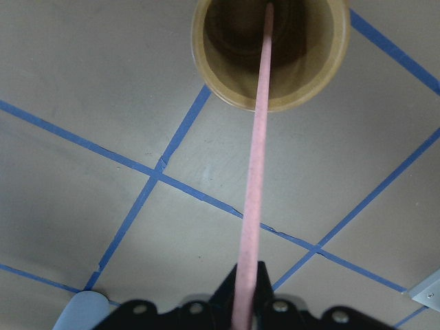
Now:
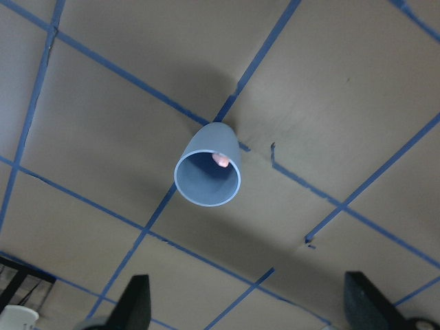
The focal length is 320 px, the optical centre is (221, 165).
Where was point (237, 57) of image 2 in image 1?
[93, 246]
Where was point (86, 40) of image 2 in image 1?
out of view
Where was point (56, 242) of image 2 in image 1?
out of view
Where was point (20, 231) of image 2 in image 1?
out of view
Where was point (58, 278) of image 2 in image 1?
out of view
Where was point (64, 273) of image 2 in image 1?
out of view
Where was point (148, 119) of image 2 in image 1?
[19, 290]
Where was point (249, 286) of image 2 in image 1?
out of view
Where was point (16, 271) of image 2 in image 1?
out of view
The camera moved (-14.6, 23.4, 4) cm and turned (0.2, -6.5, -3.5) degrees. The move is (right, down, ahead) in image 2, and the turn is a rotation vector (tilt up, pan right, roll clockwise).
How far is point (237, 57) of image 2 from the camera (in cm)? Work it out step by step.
Same point in image 1: (93, 246)
Lens distortion: small
With the camera's turn undone = (93, 246) rotated by (-0.2, 6.5, 3.5) degrees = (129, 237)
Parallax in y = 237 - 57 = 180 px
Pixels from centre = 237 - 165 = 72 px
Depth = (focal length * move down - pixels from centre * move ahead) / parallax = (320 * 23.4 - 72 * 4) / 180 = (7488 - 288) / 180 = 7200 / 180 = 40.0 cm
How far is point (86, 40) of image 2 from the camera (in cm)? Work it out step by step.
Same point in image 1: out of view, so can't triangulate
Depth: about 40.3 cm
